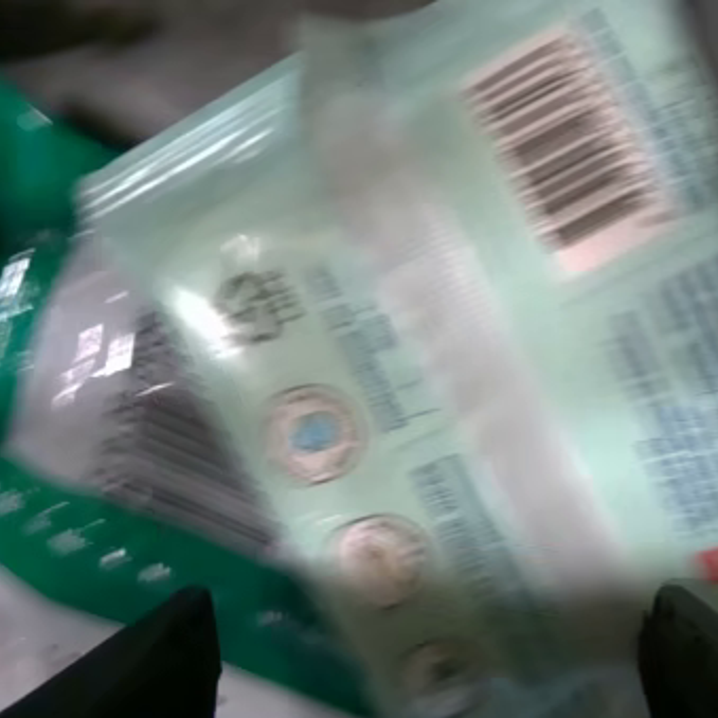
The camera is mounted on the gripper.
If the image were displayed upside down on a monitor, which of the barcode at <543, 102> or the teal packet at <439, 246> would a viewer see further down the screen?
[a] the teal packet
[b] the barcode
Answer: b
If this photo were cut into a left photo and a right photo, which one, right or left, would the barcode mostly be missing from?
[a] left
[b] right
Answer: a
